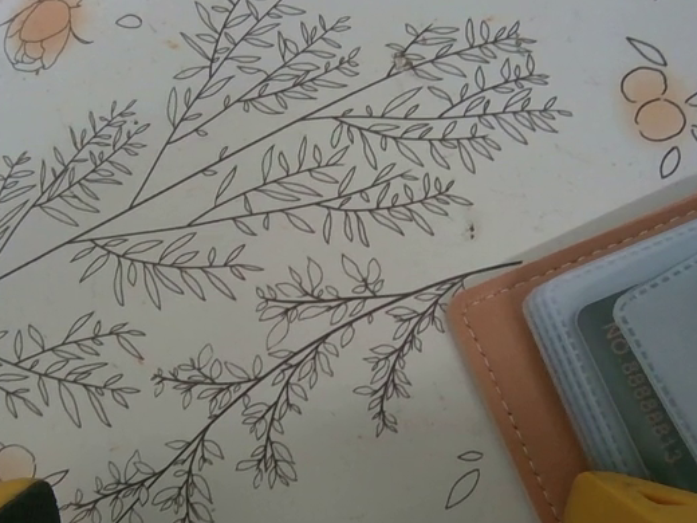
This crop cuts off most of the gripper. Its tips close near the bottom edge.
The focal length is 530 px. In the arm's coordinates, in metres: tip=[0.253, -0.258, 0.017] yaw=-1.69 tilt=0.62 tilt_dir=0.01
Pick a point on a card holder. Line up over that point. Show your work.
Card holder: at (674, 318)
Spot straight below the gripper: (314, 492)
Offset right in the image ~ 0.066 m
Offset up in the image ~ 0.031 m
Image right, in the arm's axes = (cos(yaw), sin(yaw)) = (cos(-1.69), sin(-1.69)) = (-0.119, -0.993)
Image up, in the arm's axes = (-sin(yaw), cos(yaw)) = (0.993, -0.119)
Move = offset right * image right + offset up * image up = 0.066 * (-0.119, -0.993) + 0.031 * (0.993, -0.119) = (0.023, -0.069) m
Target = tip + move = (0.253, -0.258) + (0.023, -0.069) = (0.276, -0.327) m
Distance to move = sqrt(0.023**2 + (-0.069)**2) = 0.073 m
Lined up to begin with (within 0.02 m)? 0.073 >= 0.02, so no
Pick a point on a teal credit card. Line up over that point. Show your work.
Teal credit card: at (666, 456)
Spot straight below the gripper: (314, 492)
Offset right in the image ~ 0.062 m
Offset up in the image ~ 0.007 m
Image right, in the arm's axes = (cos(yaw), sin(yaw)) = (cos(-1.69), sin(-1.69)) = (-0.119, -0.993)
Image up, in the arm's axes = (-sin(yaw), cos(yaw)) = (0.993, -0.119)
Move = offset right * image right + offset up * image up = 0.062 * (-0.119, -0.993) + 0.007 * (0.993, -0.119) = (0.000, -0.062) m
Target = tip + move = (0.253, -0.258) + (0.000, -0.062) = (0.253, -0.320) m
Distance to move = sqrt(0.000**2 + (-0.062)**2) = 0.062 m
Lined up to begin with (within 0.02 m)? 0.062 >= 0.02, so no
